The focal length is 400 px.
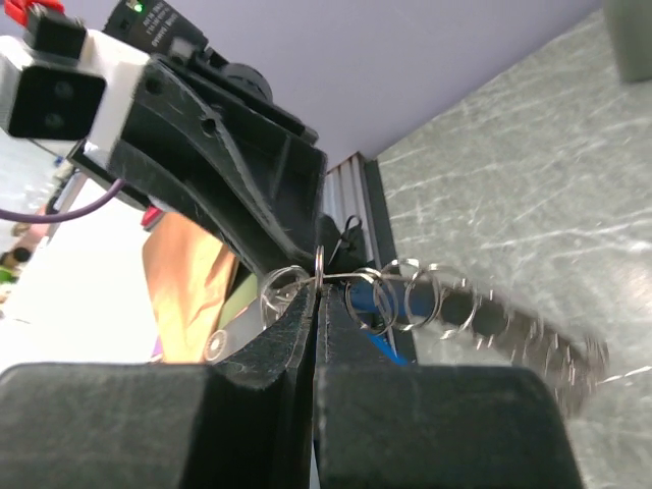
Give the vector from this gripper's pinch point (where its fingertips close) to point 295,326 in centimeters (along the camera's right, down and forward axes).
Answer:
(-0.4, 0.3, -4.9)

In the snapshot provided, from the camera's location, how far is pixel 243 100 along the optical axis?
21.2cm

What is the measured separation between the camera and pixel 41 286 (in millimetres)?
2028

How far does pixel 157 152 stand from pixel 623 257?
435 mm

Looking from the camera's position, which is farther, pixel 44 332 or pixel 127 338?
pixel 44 332

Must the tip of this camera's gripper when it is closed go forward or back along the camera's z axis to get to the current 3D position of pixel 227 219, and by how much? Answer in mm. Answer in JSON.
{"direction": "forward", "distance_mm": 44}

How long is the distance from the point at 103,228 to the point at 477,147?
5.946 feet

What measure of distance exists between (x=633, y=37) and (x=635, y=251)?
0.25m

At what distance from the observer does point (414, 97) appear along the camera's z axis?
2.362 ft

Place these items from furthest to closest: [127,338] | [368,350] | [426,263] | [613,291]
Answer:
1. [127,338]
2. [426,263]
3. [613,291]
4. [368,350]

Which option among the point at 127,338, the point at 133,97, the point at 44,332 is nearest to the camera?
the point at 133,97

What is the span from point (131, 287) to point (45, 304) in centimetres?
73.1

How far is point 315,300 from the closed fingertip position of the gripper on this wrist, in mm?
25

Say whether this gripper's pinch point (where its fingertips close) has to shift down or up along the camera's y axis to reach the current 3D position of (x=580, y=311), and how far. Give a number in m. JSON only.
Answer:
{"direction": "down", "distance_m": 0.051}

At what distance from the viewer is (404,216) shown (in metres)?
0.64

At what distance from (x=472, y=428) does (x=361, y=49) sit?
705 mm

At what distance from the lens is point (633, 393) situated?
34.0cm

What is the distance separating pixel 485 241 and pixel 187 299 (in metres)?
0.63

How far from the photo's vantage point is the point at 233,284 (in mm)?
856

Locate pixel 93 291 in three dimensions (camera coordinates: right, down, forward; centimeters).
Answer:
(-103.8, 21.4, 171.6)

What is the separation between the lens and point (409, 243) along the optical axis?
1.972ft

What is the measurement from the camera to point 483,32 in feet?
2.11

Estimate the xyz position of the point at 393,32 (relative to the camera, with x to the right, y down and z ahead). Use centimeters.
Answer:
(9.6, -33.5, 63.5)

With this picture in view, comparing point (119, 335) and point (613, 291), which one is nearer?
point (613, 291)

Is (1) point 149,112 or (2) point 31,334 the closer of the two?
(1) point 149,112

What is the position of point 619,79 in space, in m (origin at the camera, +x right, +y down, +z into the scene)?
(0.368, -0.209, 0.509)

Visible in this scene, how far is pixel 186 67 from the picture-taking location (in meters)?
0.20
